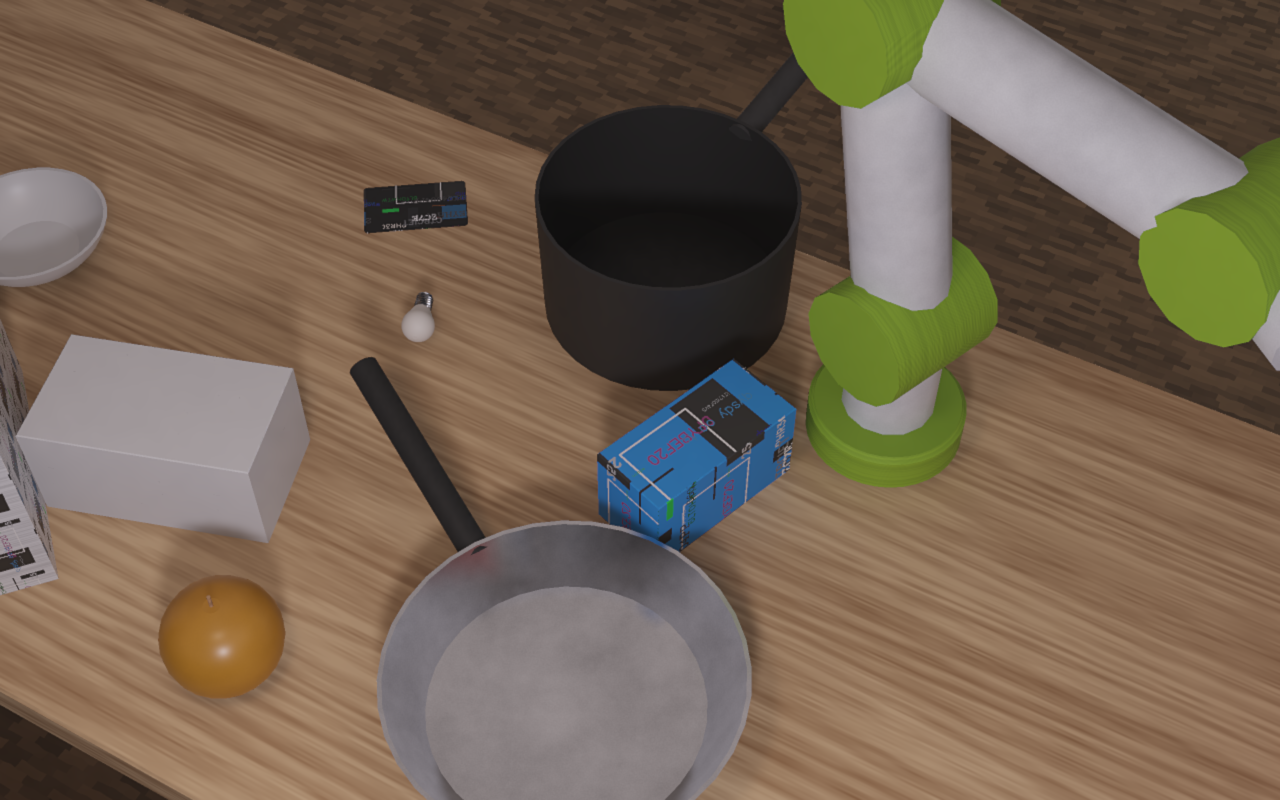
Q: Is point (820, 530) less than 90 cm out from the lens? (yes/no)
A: no
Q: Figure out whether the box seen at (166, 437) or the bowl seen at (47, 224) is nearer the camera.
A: the box
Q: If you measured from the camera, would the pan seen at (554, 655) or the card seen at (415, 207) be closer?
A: the pan
